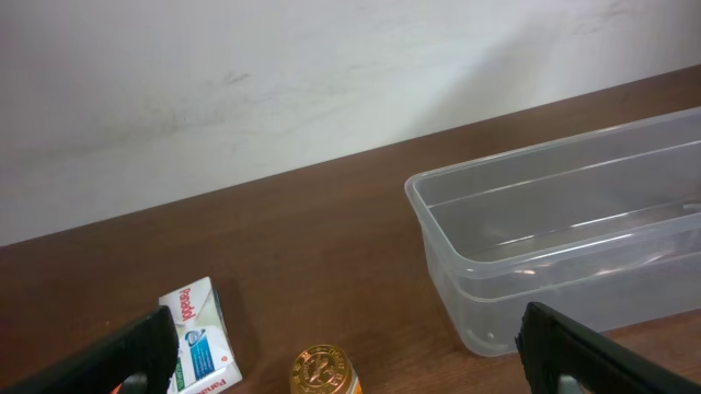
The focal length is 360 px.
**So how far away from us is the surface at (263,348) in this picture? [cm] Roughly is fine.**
about 31 cm

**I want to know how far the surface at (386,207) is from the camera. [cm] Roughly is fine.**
about 46 cm

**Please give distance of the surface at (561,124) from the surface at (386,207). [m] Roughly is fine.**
about 0.34 m

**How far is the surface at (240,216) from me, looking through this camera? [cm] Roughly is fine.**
about 52 cm

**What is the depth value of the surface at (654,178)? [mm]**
about 334 mm

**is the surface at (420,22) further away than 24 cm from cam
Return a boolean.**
true

